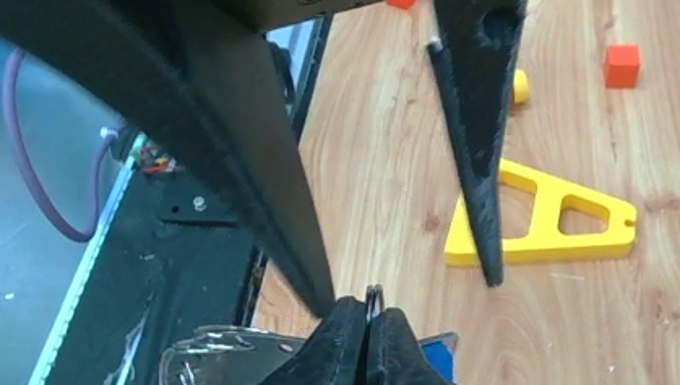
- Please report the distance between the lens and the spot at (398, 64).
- about 0.630 m
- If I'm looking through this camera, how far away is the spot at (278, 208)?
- about 0.165 m
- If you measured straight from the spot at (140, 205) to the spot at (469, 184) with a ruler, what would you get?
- about 0.446 m
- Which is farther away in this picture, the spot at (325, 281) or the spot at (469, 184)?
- the spot at (325, 281)
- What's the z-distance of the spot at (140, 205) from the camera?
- about 0.561 m
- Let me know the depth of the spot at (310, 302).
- about 0.179 m
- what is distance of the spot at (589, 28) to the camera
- about 0.622 m
